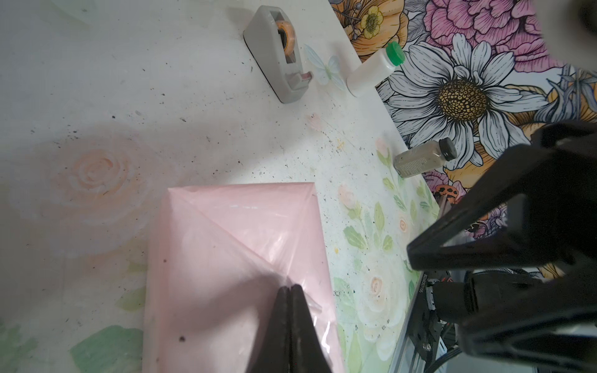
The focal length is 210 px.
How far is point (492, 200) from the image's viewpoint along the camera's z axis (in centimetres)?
10.2

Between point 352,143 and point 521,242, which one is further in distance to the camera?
point 352,143

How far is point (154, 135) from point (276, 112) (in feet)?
0.533

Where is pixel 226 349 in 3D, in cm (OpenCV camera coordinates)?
(-2.4, 5.9, 7.8)

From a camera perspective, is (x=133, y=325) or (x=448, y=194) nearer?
(x=133, y=325)

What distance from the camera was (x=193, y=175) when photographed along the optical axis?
0.218m

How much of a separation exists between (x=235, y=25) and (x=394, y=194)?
407mm

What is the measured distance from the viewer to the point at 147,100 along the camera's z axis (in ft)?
0.698

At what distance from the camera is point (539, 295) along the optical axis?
0.241 ft

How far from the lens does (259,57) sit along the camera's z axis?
1.021ft

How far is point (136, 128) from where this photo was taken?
0.199 m

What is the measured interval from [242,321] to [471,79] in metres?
0.638

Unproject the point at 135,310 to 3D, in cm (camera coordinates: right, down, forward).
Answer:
(-12.1, 9.6, 16.3)

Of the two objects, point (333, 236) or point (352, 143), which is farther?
point (352, 143)

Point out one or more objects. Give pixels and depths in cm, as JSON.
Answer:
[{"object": "folded pink paper", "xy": [233, 233], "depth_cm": 9.1}]

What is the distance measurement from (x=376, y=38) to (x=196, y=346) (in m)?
0.686

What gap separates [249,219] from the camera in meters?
0.097

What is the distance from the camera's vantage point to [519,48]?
413 millimetres
